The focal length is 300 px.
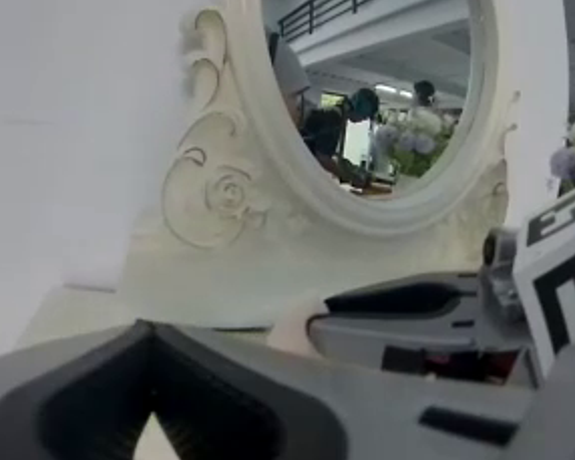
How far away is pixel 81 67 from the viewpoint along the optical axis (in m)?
0.318

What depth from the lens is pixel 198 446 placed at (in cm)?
8.8

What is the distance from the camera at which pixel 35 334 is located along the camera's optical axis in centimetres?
27.9

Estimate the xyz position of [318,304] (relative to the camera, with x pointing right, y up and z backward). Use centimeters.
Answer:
(2.4, -5.4, -23.5)

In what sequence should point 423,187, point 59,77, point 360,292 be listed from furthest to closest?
point 423,187, point 59,77, point 360,292

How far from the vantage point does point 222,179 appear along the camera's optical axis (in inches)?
14.36

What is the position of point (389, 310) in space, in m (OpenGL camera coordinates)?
(0.072, -0.056, -0.229)

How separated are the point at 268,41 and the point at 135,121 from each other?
212 millimetres

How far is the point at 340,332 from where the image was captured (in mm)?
196

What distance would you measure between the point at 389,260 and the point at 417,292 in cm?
31.4

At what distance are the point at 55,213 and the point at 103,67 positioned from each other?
24.7 centimetres

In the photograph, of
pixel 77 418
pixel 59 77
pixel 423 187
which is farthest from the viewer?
pixel 423 187

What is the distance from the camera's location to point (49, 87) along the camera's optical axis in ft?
1.020

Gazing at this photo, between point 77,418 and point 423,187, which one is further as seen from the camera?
point 423,187

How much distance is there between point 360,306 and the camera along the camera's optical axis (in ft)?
0.756

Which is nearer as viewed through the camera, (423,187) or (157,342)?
(157,342)

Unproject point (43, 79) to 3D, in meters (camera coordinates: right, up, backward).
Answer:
(-0.338, 0.218, -0.303)

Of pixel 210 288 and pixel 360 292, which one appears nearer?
pixel 360 292

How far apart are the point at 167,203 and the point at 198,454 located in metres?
0.310

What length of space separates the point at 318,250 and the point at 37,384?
42.6 cm

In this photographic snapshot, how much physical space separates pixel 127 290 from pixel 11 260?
0.813 ft

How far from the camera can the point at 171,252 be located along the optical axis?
37.8 centimetres

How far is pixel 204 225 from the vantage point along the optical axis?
0.382m
